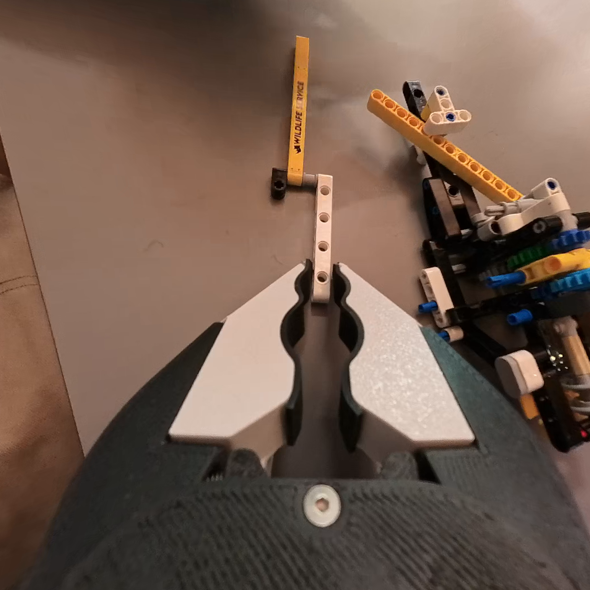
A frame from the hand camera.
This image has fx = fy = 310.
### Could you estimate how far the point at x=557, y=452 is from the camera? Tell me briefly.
Looks like 142 mm.

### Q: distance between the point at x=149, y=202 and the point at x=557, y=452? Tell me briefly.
Best guess: 237 mm.

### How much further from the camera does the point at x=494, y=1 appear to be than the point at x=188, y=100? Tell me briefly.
By about 51 mm.

